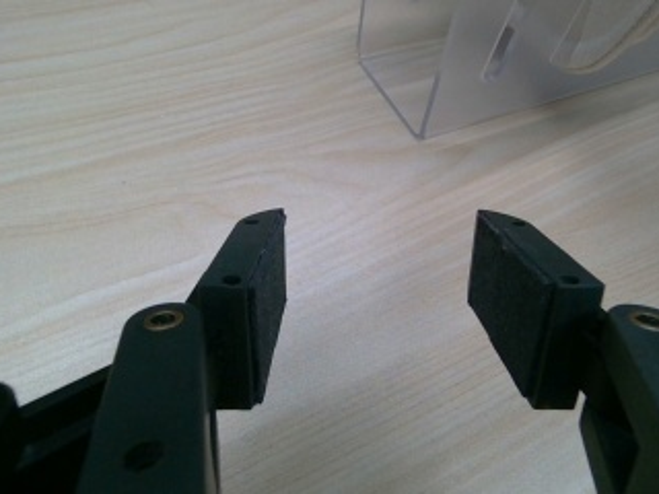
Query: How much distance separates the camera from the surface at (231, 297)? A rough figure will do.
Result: 8 centimeters.
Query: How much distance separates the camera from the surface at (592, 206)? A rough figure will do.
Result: 19 centimeters.
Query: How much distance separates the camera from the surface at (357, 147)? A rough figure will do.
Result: 20 centimeters.
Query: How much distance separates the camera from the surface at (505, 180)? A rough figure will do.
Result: 20 centimeters.
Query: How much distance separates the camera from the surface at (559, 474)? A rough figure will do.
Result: 13 centimeters.
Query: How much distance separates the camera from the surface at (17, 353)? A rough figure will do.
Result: 14 centimeters.
